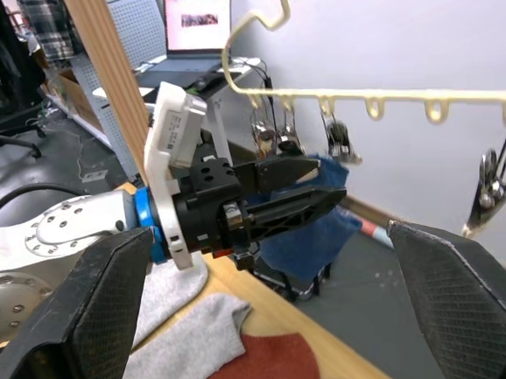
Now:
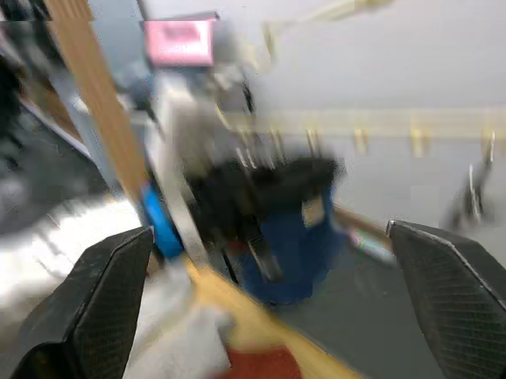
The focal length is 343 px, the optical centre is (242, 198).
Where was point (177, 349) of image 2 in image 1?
[190, 334]
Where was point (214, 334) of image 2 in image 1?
[228, 320]
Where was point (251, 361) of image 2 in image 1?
[266, 348]
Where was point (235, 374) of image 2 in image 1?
[249, 361]
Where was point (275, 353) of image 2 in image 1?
[290, 340]
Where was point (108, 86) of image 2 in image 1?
[124, 65]
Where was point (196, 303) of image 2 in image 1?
[211, 288]
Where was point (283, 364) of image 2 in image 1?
[298, 352]
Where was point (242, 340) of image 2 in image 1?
[255, 327]
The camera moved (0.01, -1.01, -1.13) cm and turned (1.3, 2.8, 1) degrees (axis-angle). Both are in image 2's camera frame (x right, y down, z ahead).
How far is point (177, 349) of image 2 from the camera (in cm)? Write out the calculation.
Same point in image 1: (190, 334)
Lens distortion: small
With the camera's turn undone = (190, 334) rotated by (-1.3, -2.8, -1) degrees = (175, 345)
Parallax in y = 345 - 349 = -4 px, too small to triangulate
Depth: about 39.8 cm
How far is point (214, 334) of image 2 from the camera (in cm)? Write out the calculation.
Same point in image 1: (228, 320)
Lens distortion: small
With the camera's turn undone = (228, 320) rotated by (-1.3, -2.8, -1) degrees = (213, 330)
Parallax in y = 330 - 334 = -4 px, too small to triangulate
Depth: about 40.6 cm
